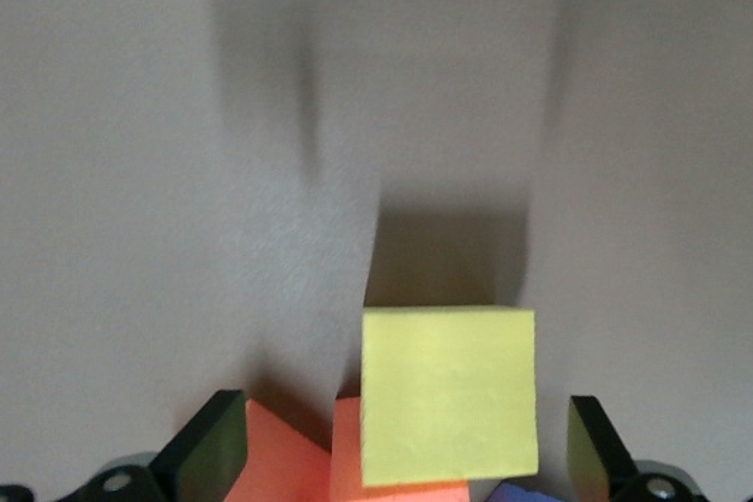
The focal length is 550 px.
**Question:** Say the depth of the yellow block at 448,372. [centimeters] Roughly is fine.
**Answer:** 20 cm

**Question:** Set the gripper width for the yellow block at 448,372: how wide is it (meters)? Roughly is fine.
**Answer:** 0.06 m

